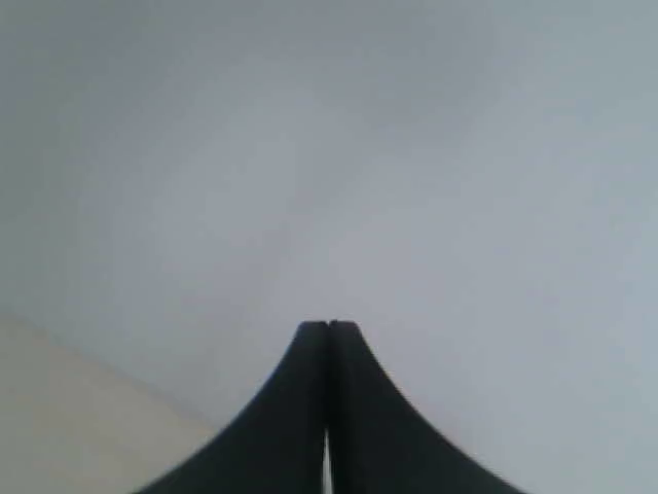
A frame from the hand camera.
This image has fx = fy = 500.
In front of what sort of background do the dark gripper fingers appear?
A plain, pale grey surface
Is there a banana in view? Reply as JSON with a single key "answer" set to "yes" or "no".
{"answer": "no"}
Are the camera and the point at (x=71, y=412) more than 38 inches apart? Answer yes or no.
no
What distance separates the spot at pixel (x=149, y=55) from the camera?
22.7 inches
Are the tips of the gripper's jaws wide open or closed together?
Closed together
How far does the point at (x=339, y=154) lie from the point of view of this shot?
23.3 inches
